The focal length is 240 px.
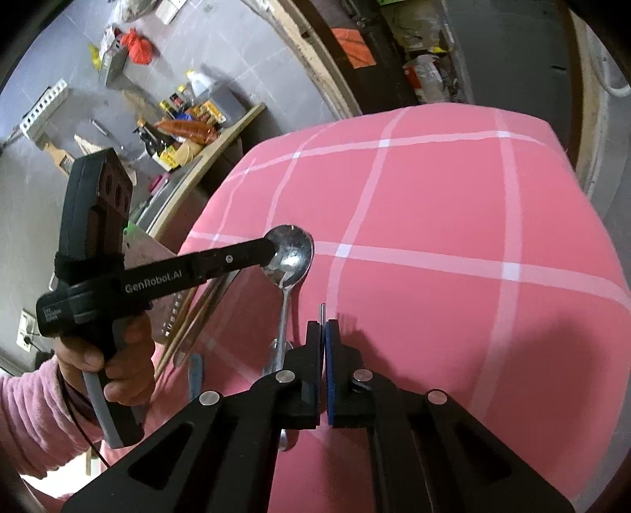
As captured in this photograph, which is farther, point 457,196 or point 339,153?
point 339,153

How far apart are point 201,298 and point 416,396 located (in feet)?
0.754

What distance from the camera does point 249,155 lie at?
0.367 metres

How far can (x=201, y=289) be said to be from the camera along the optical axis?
0.249 m

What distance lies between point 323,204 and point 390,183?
5.6cm

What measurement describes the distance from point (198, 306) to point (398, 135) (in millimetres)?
253

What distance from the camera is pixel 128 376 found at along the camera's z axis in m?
0.110

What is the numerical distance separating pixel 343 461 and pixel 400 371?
0.054 m

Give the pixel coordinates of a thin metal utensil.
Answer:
(322,312)

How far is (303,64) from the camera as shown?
46.2 cm

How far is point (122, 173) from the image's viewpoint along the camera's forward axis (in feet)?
0.431

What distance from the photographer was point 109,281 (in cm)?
7.9

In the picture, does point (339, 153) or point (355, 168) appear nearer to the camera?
point (355, 168)

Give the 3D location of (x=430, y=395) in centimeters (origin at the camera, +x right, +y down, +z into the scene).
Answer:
(3.7, 4.3, 6.5)

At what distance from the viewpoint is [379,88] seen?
106.1 cm

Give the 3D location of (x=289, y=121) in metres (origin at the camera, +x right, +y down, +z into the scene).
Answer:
(-0.085, -0.455, 0.666)

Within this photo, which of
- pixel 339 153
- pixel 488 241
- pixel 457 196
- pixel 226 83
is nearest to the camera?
pixel 488 241

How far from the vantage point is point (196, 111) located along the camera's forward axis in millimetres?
659
